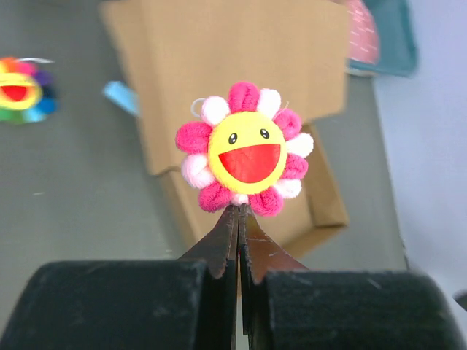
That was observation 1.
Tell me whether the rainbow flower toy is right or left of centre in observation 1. Left.
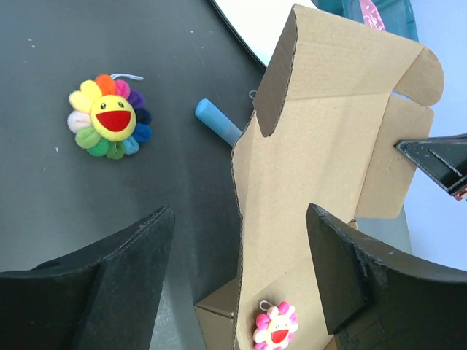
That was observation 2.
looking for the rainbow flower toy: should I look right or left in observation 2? Left.
